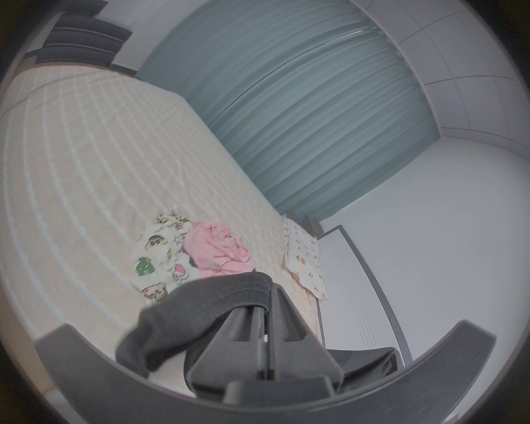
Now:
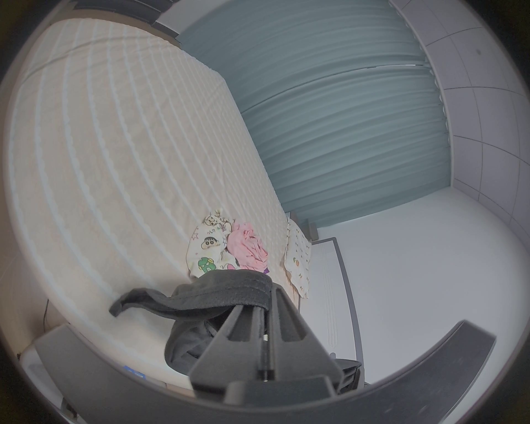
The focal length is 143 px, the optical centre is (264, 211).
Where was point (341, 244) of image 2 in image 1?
[349, 230]
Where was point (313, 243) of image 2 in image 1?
[318, 238]
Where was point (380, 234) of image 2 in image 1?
[387, 206]
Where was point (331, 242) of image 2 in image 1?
[338, 231]
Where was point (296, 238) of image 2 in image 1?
[296, 235]
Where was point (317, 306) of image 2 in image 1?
[339, 305]
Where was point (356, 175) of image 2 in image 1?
[342, 153]
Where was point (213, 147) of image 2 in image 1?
[170, 152]
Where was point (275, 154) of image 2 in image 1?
[253, 157]
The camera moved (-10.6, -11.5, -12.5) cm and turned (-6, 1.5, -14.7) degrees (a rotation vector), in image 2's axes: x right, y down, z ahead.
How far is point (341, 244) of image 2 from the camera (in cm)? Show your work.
Match in image 1: (349, 230)
Lens distortion: too large to triangulate
Depth ≈ 143.7 cm
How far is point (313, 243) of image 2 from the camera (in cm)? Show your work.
Match in image 1: (318, 238)
Lens distortion: small
Without the rotation = (318, 238) rotated by (6, -1.5, 14.7) degrees = (306, 235)
Parallax in y = 235 − 243 = -8 px, too small to triangulate
Depth ≈ 160.2 cm
